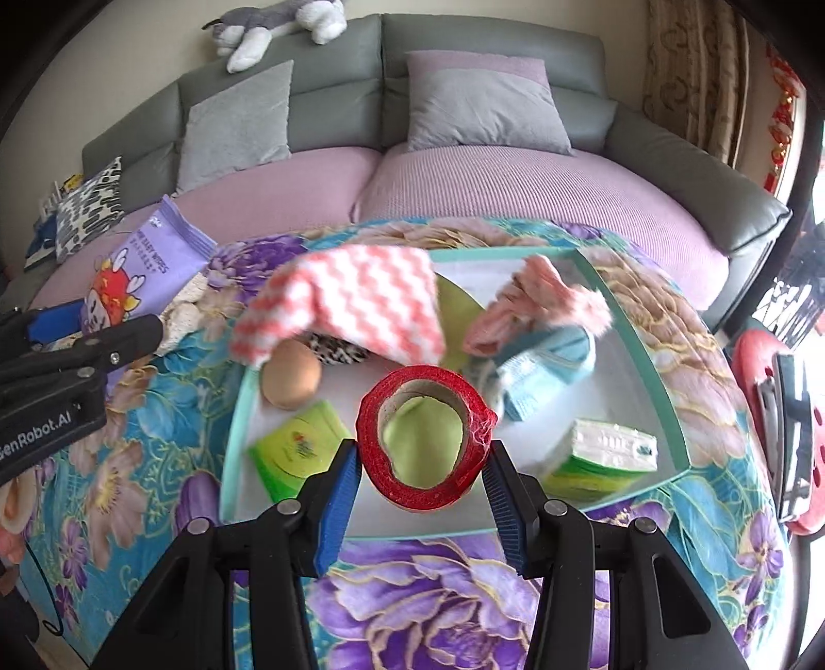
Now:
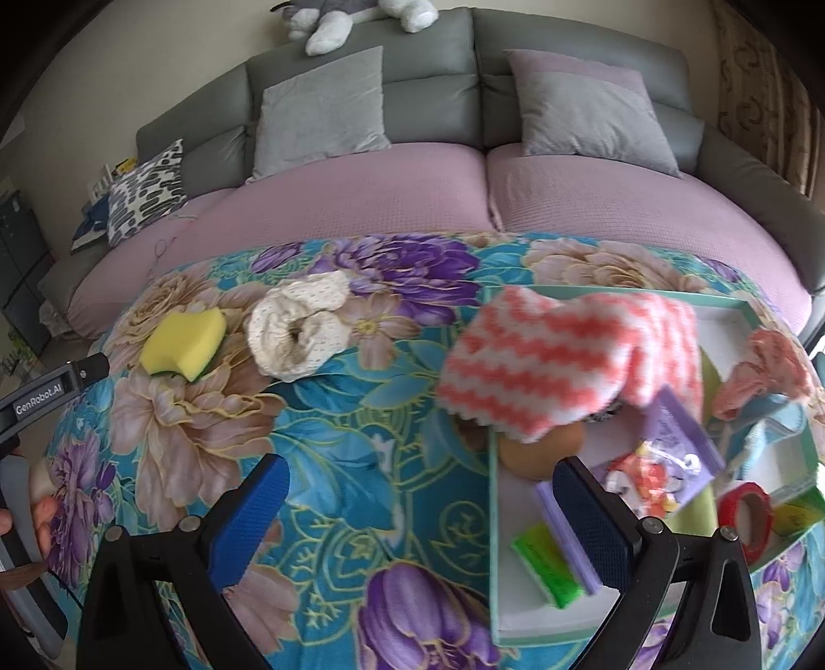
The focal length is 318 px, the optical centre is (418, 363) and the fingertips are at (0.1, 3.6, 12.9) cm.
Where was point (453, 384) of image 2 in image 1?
[234, 340]
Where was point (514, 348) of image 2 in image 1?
[255, 306]
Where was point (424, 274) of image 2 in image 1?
[263, 267]
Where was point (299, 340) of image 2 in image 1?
[166, 325]
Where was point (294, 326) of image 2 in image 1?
[166, 315]
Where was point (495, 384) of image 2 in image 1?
[247, 334]
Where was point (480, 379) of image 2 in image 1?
[242, 333]
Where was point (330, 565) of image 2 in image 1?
[165, 476]
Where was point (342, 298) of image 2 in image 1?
[200, 293]
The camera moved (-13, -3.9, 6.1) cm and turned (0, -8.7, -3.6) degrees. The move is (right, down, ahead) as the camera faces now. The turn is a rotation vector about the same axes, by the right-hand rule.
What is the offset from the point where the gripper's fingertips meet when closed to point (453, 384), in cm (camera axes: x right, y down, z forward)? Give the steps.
Match in image 1: (234, 340)
Lens distortion: too large to triangulate
Estimated depth ≈ 17.7 cm
Right of the camera = (x - centre x) * depth / focal length = (453 - 418) * 17.7 / 318 = 1.9 cm
Down from the camera = (y - centre y) * depth / focal length = (384 - 363) * 17.7 / 318 = 1.2 cm
From the fingertips = (right, down, depth) - fingertips = (1.9, 1.2, 17.7) - (0.1, 3.6, 12.9) = (1.8, -2.4, 4.8) cm
Between the fingers? no
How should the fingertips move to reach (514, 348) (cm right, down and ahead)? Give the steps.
Match in image 1: (255, 306)
Lens distortion: too large to triangulate
Estimated depth ≈ 15.5 cm
Right of the camera = (x - centre x) * depth / focal length = (514 - 418) * 15.5 / 318 = 4.7 cm
Down from the camera = (y - centre y) * depth / focal length = (348 - 363) * 15.5 / 318 = -0.7 cm
From the fingertips = (right, down, depth) - fingertips = (4.7, -0.7, 15.5) - (0.1, 3.6, 12.9) = (4.6, -4.3, 2.6) cm
Between the fingers? no
